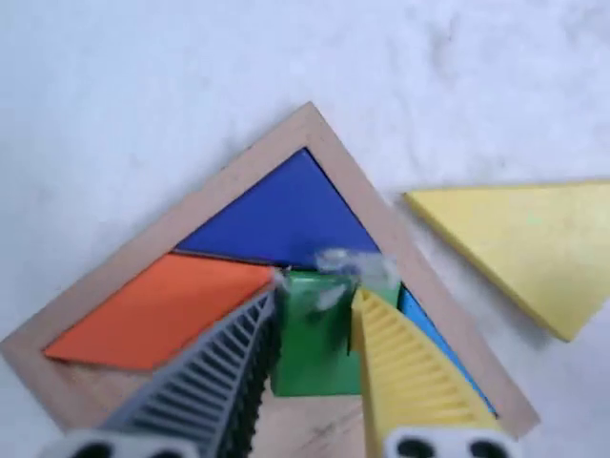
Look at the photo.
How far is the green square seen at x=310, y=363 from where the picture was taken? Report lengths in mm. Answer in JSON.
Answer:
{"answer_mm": 122}
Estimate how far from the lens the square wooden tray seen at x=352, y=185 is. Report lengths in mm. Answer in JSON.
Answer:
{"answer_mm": 125}
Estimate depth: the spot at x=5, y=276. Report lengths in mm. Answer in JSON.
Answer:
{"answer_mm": 136}
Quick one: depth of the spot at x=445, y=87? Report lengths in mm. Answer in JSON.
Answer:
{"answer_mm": 133}
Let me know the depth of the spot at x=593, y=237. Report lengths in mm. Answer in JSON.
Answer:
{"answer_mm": 130}
